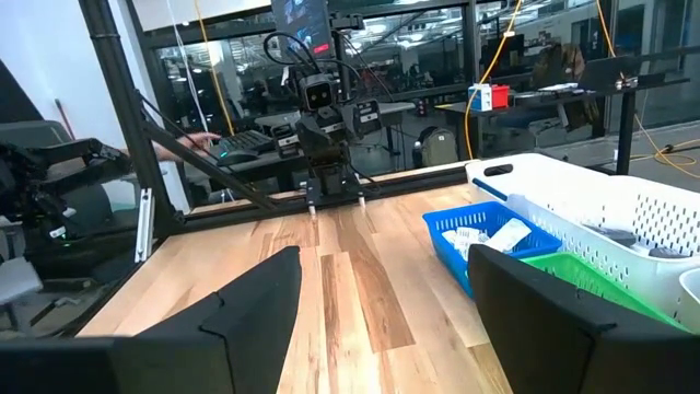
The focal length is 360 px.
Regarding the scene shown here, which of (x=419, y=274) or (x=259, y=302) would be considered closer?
(x=259, y=302)

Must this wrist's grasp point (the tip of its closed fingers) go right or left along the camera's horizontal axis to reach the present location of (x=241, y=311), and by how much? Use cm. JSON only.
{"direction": "left", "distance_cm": 3.2}

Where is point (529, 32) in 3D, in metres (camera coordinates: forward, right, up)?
(3.535, 1.732, 1.650)

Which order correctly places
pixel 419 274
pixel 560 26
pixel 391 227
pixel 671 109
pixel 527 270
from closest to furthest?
pixel 527 270 < pixel 419 274 < pixel 391 227 < pixel 560 26 < pixel 671 109

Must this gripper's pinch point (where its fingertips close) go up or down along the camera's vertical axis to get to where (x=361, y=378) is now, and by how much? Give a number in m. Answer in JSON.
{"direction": "down", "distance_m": 0.144}

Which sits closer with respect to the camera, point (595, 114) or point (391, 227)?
point (391, 227)

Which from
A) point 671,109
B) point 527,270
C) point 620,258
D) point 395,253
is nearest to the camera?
point 527,270

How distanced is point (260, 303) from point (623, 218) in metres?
0.54

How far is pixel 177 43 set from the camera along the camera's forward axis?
3.19m

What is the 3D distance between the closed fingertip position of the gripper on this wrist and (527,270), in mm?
39

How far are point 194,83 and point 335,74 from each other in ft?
10.41

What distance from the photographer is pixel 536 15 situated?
11.544 ft

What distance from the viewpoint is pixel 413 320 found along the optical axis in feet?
1.25

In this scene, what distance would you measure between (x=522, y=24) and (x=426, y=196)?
358.1 cm

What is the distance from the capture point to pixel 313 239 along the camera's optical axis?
61.6cm

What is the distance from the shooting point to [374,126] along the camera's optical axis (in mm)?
598

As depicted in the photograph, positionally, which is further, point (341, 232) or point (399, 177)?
point (399, 177)

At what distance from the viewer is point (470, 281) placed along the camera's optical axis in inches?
4.11

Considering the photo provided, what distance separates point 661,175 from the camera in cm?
284.7

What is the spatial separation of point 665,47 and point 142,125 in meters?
5.06

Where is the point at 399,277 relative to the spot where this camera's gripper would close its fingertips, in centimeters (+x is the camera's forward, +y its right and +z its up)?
(35.7, 4.5, -8.7)

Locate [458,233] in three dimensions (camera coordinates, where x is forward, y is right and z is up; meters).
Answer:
(0.460, 0.132, -0.047)

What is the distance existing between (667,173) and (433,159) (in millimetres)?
1904

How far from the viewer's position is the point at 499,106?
2.32 metres

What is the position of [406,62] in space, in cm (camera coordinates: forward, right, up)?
(337.5, 46.8, 127.4)

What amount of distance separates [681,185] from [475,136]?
1586 mm

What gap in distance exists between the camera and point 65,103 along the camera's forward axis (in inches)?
109.01
